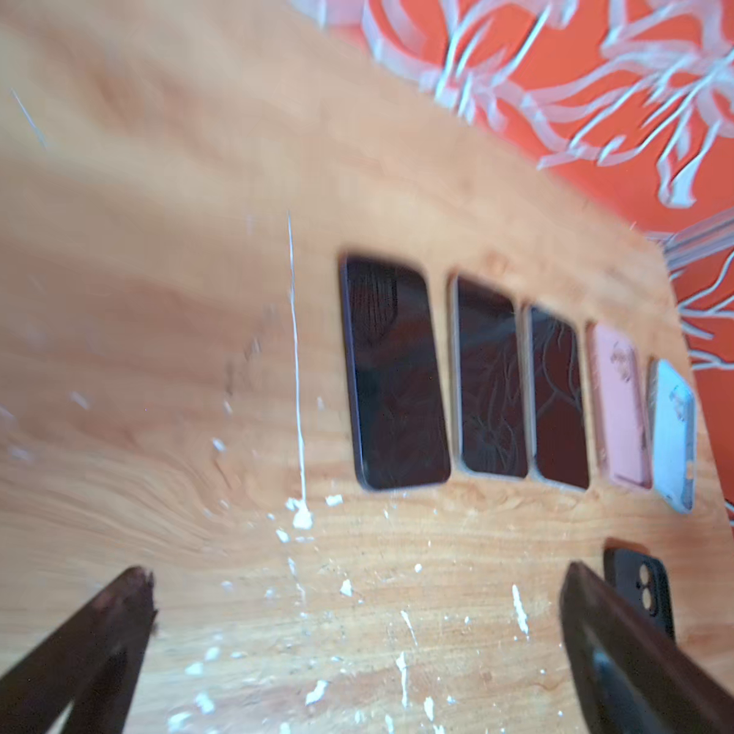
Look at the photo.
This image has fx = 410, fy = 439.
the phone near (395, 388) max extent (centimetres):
14.5
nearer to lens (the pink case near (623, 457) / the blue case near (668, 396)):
pink case
